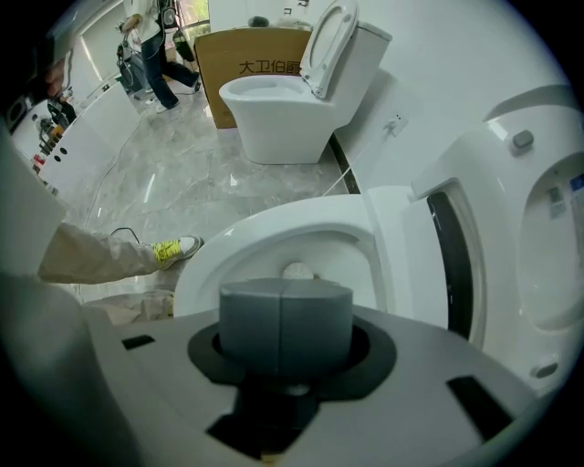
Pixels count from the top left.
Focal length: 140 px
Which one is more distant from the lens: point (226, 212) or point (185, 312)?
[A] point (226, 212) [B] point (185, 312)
A
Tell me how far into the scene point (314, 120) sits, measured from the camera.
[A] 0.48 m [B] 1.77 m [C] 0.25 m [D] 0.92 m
A
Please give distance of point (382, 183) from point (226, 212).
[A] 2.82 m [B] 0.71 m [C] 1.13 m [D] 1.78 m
B
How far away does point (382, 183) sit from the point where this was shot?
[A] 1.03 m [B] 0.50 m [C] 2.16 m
B
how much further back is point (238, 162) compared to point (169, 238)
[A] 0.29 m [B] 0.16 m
B
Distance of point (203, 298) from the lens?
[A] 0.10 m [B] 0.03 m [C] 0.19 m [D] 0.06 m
C
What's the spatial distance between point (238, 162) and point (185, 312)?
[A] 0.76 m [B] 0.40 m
A
